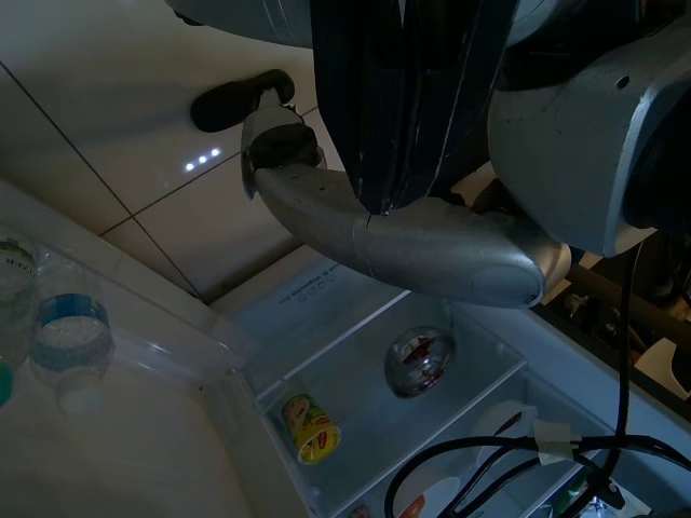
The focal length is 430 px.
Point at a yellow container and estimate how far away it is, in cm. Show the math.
Position in the image: (315, 434)
Edges: (300, 395), (324, 458)
Apparent span = √((324 − 300)² + (458 − 395)²) = 67 px
Physical span ≈ 11.2 cm
Depth = focal length × physical span ÷ apparent span = 430 × 11.2 ÷ 67 = 71.9 cm
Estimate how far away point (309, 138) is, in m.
0.518
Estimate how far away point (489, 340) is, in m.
0.789
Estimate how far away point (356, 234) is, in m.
0.377
